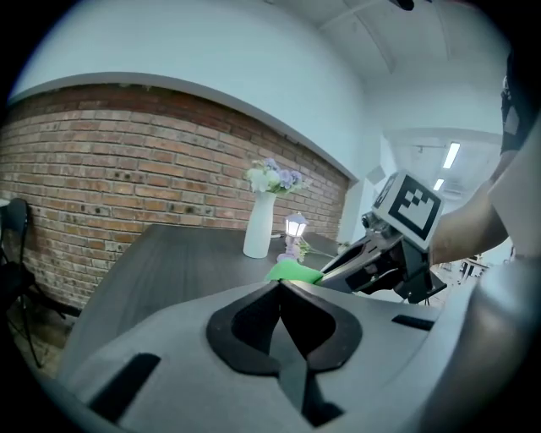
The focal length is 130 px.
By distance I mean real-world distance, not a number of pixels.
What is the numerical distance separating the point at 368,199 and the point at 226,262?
64.86 inches

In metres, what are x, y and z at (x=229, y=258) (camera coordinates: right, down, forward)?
(-0.143, 0.136, 0.393)

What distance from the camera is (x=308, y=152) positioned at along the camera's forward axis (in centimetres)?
94.1

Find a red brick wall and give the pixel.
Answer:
(128, 151)

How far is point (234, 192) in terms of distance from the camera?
69.7 cm

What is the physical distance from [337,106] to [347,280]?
136.0 cm

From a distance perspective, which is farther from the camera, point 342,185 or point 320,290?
point 342,185

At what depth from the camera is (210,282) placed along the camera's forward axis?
259 mm

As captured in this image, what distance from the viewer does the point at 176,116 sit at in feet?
1.45

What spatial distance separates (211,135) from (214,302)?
74.5 cm

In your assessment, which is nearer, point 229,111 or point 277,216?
point 229,111

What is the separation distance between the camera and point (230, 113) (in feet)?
1.90

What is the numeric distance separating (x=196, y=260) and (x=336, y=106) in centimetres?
143.0

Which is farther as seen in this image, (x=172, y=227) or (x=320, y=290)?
(x=172, y=227)

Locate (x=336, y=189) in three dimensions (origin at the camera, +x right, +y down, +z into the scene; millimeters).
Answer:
(664, -292, 1245)

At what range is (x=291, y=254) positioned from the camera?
1.471ft

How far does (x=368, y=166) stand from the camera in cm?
117.3

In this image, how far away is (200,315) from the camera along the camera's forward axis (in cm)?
5.1
